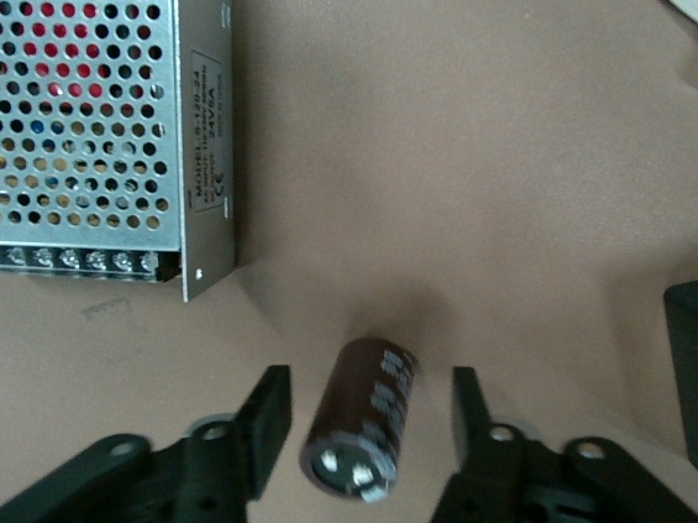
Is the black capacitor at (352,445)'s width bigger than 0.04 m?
no
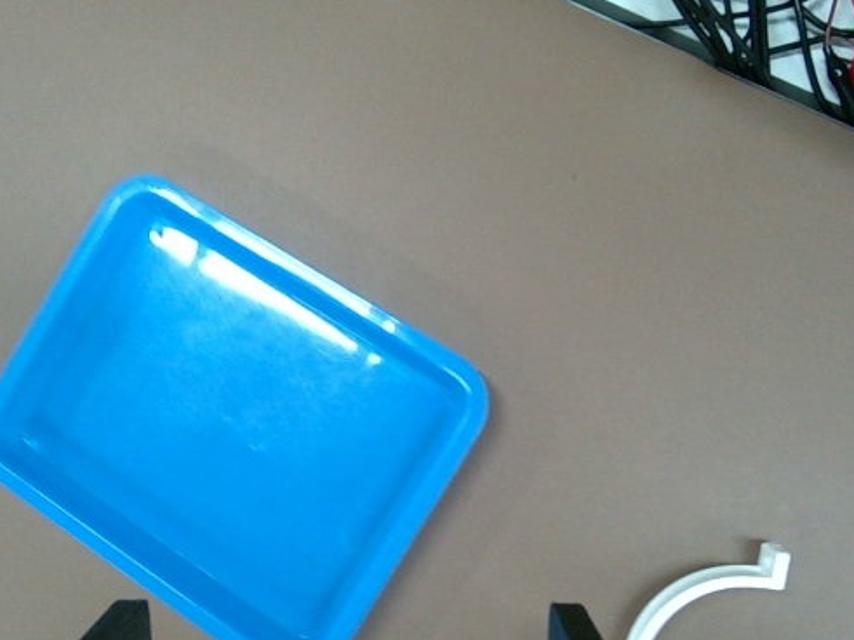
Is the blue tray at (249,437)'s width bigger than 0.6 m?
no
